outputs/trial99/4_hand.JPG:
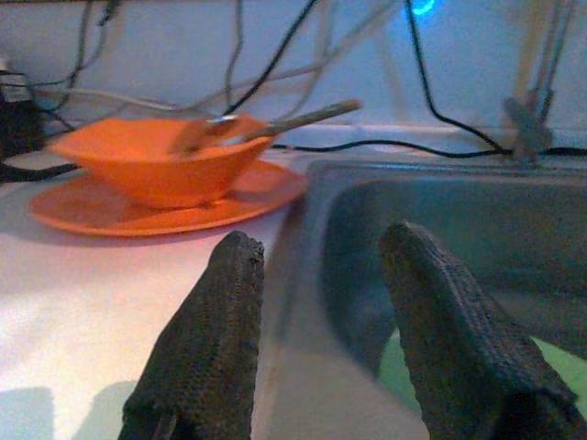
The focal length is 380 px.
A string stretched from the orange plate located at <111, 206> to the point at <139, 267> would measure 11.2 centimeters.
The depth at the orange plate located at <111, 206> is 33.1 centimeters.
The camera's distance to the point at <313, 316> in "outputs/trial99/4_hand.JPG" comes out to 19.6 centimeters.
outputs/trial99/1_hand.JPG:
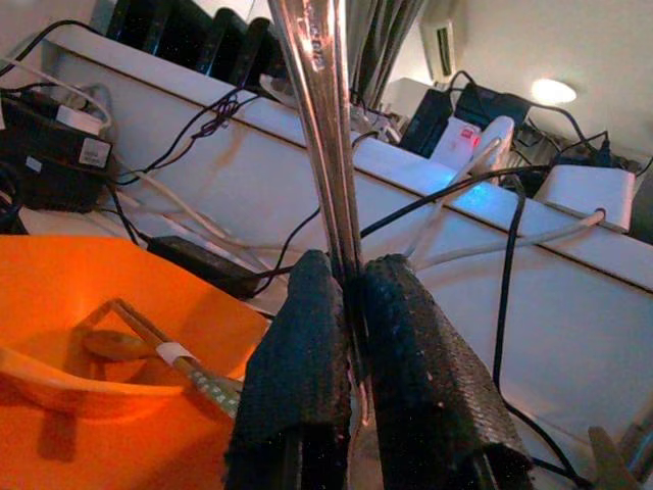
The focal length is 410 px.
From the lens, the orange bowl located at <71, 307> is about 30.0 centimeters away.
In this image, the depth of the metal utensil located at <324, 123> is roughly 8.7 centimeters.
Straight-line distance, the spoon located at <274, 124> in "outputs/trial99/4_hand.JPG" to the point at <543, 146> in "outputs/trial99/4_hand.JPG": 31.4 centimeters.
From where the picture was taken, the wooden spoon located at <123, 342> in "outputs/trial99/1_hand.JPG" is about 28.4 centimeters away.
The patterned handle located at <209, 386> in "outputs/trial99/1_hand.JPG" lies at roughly 19.6 centimeters from the camera.
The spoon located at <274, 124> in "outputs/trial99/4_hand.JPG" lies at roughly 30.0 centimeters from the camera.
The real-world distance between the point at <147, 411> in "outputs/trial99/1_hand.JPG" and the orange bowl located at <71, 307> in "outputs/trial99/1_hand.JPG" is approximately 10.7 centimeters.
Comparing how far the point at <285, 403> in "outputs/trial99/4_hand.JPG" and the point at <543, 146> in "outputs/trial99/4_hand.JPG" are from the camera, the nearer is the point at <285, 403> in "outputs/trial99/4_hand.JPG".
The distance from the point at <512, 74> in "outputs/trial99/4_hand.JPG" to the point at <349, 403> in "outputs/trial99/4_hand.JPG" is 47.4 centimeters.
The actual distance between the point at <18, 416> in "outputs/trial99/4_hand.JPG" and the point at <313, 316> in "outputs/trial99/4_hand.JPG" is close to 13.0 centimeters.
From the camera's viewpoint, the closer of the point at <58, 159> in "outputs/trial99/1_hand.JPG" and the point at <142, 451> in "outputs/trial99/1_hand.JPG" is the point at <142, 451> in "outputs/trial99/1_hand.JPG".
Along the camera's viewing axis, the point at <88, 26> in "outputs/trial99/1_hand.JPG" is 66.7 centimeters out.
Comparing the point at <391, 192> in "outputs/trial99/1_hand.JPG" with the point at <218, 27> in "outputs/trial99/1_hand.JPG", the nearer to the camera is the point at <391, 192> in "outputs/trial99/1_hand.JPG".
